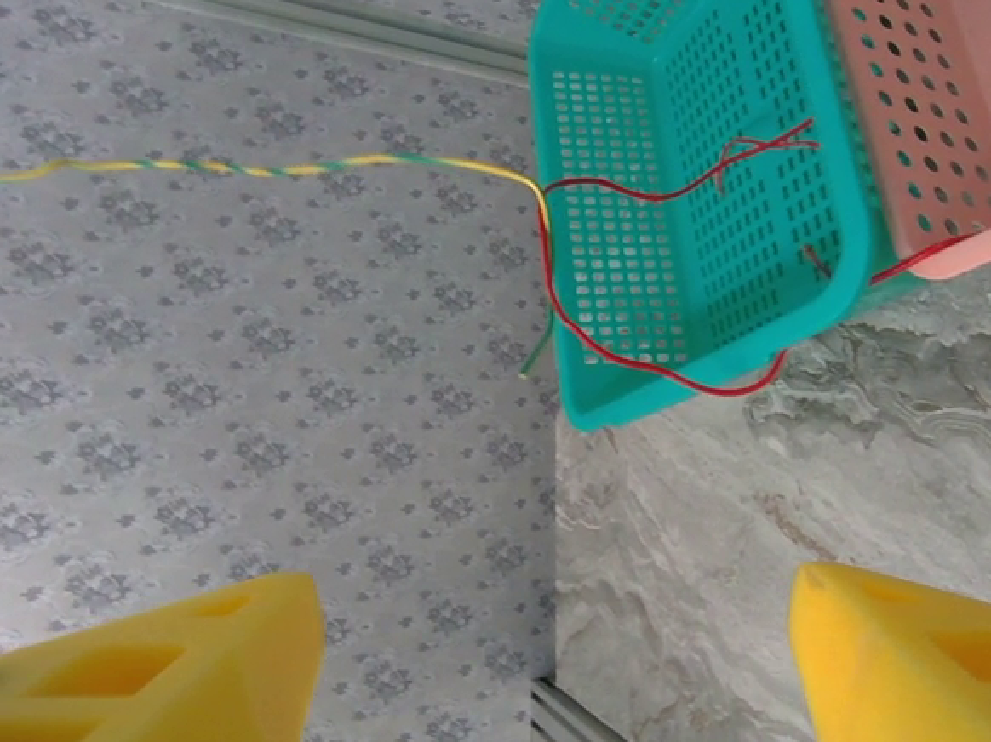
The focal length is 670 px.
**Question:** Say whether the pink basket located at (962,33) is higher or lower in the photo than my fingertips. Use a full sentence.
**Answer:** In the photo, the pink basket located at (962,33) appears higher than the fingertips.

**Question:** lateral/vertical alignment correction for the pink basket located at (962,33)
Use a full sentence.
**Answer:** To aim the arm at the pink basket located at (962,33), jog it 20.0 cm right and 7.4 cm up.

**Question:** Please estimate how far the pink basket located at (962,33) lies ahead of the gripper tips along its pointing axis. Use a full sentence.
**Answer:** Moving straight along its axis, the tool tip reaches the level of the pink basket located at (962,33) after 28.1 cm.

